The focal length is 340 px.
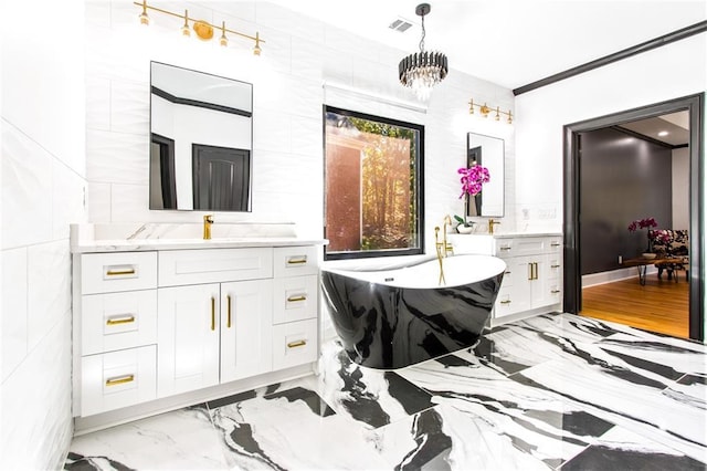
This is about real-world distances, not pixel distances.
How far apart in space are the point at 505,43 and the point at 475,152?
1034 mm

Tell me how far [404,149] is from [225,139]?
175cm

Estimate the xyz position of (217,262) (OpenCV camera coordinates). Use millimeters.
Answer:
(-710, 141, 1764)

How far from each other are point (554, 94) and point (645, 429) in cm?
338

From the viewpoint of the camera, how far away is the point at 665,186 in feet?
20.7

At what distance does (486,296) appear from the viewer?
2355 mm

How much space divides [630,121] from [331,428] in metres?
3.72

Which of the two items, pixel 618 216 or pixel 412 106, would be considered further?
pixel 618 216

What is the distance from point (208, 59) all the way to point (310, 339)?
1952 millimetres

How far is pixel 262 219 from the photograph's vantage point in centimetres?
243

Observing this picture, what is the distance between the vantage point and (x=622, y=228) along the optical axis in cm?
550

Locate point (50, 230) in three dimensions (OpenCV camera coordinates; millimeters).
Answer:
(-1018, -17, 1138)

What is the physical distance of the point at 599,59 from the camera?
10.9ft

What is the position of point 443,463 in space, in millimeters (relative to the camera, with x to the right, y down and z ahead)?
(349, 884, 1313)

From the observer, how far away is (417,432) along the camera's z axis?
1514 mm

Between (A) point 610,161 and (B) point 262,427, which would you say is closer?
(B) point 262,427

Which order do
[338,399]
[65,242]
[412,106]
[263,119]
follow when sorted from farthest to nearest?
[412,106] > [263,119] > [338,399] > [65,242]

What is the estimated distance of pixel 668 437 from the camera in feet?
4.88

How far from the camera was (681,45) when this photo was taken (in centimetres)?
286

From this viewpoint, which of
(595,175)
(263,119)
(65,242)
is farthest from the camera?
(595,175)

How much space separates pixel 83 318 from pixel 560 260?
4011 mm

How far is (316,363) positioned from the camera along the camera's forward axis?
6.91ft

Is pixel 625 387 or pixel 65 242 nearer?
pixel 65 242
